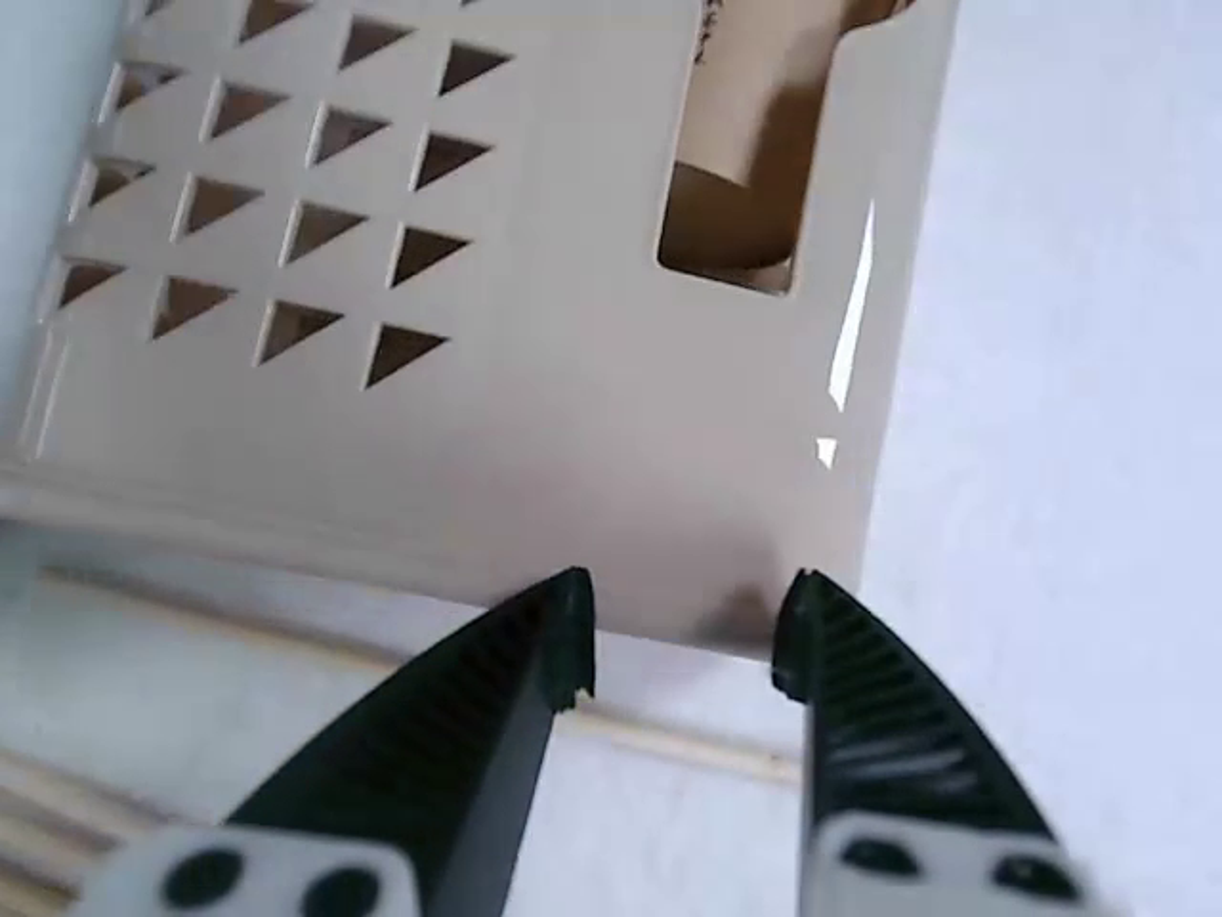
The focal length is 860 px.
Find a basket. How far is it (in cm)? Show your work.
Location: (499, 461)
Edges: (77, 194), (899, 337)
Apparent size = √((899 - 77)² + (337 - 194)²) = 834 px
Real size ≈ 14.3 cm
Distance from the camera = focal length × real size / apparent size = 860 × 14.3 / 834 = 14.7 cm
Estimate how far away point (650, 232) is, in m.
0.145
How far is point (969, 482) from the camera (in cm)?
19.6
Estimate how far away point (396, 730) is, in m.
0.094
